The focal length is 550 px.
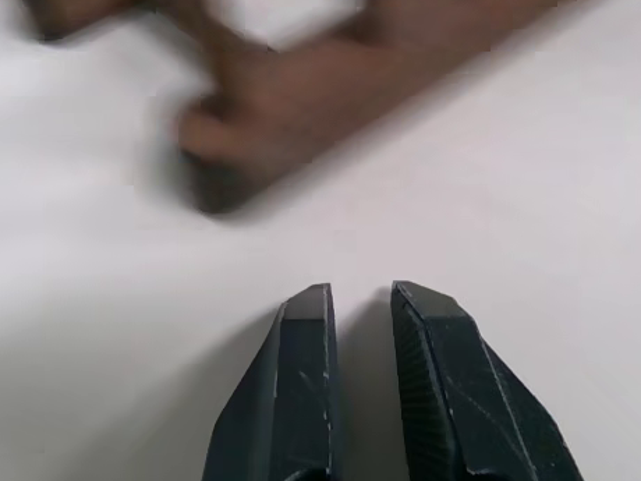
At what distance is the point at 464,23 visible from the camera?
0.131 meters

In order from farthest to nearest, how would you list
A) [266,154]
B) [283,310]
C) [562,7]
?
1. [562,7]
2. [266,154]
3. [283,310]

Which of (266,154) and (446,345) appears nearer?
(446,345)

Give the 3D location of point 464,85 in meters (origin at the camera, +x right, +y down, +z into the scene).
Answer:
(0.036, -0.039, 0.141)

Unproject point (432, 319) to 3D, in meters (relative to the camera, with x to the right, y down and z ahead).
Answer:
(0.016, 0.011, 0.078)

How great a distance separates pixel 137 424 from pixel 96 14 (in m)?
0.129

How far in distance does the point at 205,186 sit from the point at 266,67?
28 millimetres

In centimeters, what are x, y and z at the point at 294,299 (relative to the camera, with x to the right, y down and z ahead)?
(-0.4, 0.9, 8.5)

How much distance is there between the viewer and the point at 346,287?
0.104 meters

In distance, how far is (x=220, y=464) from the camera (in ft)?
0.202

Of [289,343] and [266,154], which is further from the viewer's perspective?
[266,154]

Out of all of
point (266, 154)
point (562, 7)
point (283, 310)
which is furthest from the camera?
point (562, 7)

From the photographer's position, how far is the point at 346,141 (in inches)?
4.97

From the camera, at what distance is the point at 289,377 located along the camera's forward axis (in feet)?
0.224

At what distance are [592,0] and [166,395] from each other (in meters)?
0.158

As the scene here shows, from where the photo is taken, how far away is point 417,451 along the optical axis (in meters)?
0.076

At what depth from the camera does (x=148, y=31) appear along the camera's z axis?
0.167 metres

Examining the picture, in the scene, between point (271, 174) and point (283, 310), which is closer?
point (283, 310)

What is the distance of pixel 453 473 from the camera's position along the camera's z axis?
61 mm

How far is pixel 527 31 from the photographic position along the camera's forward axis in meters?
0.149

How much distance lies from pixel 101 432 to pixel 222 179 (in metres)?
0.052

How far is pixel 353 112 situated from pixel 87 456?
8.7cm

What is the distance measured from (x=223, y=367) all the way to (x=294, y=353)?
30 millimetres
